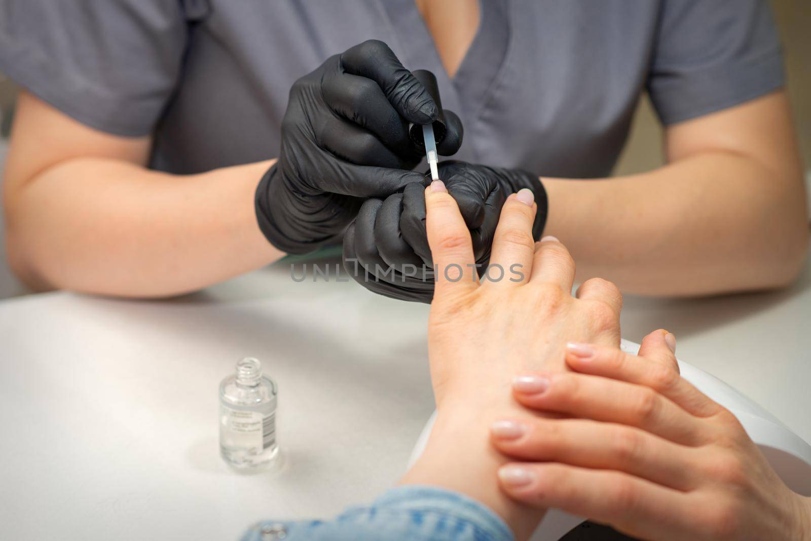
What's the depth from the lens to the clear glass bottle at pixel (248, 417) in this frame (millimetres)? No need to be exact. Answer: 582 millimetres.
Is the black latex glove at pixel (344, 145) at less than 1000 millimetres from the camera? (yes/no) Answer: Yes.
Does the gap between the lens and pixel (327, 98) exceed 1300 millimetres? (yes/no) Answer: No.
